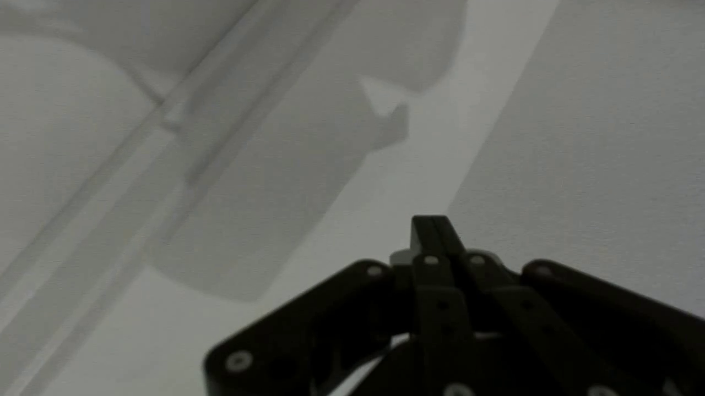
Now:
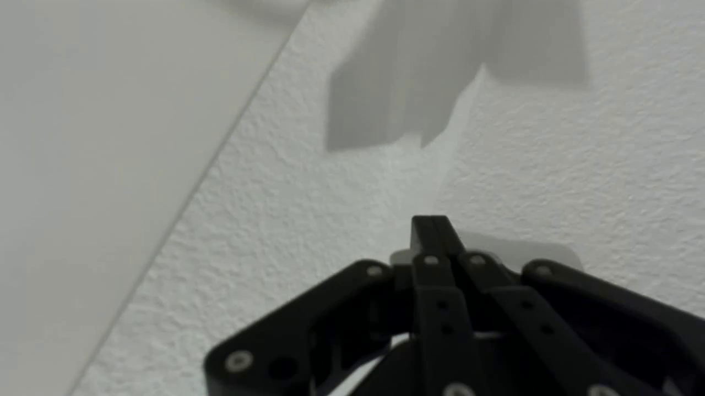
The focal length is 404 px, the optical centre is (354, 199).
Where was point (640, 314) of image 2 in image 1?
on the gripper
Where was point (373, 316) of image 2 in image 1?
on the gripper
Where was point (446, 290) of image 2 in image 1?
on the gripper
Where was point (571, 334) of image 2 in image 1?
on the gripper
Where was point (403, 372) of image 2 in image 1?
on the gripper
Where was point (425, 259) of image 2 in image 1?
on the gripper
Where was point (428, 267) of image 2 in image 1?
on the gripper
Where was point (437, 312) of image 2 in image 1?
on the gripper
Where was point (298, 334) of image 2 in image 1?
on the gripper
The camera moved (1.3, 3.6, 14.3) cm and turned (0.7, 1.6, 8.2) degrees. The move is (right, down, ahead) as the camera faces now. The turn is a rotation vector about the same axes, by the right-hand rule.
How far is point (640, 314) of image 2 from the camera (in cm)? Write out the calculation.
Same point in image 1: it moves with the camera, so can't triangulate
Depth ≈ 10.0 cm
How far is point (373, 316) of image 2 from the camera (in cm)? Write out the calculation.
Same point in image 1: it moves with the camera, so can't triangulate
Depth ≈ 12.0 cm
